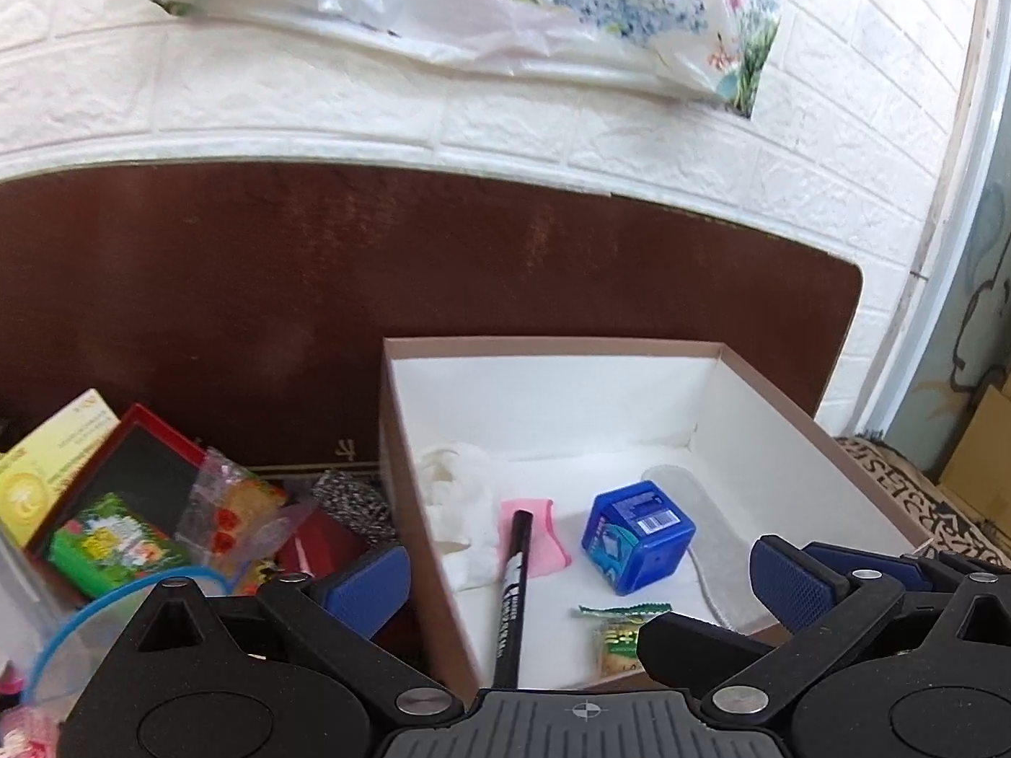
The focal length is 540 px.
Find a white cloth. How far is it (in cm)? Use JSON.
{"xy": [453, 503], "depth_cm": 34.7}
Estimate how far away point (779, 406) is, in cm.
42.5
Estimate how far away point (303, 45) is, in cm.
24.5
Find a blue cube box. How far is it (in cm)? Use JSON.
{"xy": [637, 529], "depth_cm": 34.7}
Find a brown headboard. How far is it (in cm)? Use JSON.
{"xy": [272, 287], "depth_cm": 30.1}
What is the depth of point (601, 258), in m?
0.40
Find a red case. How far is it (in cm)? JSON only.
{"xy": [143, 460], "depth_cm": 25.9}
